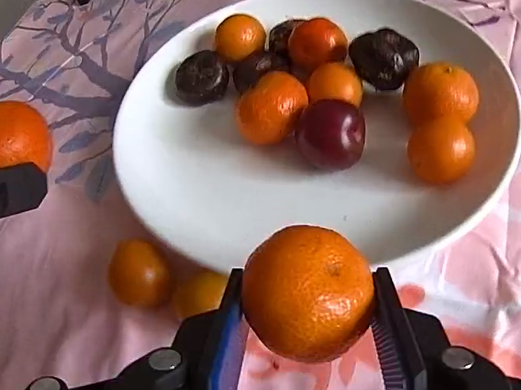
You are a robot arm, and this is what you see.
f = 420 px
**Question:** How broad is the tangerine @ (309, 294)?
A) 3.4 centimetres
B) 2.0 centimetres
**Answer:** A

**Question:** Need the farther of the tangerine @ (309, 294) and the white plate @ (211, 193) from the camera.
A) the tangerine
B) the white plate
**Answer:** B

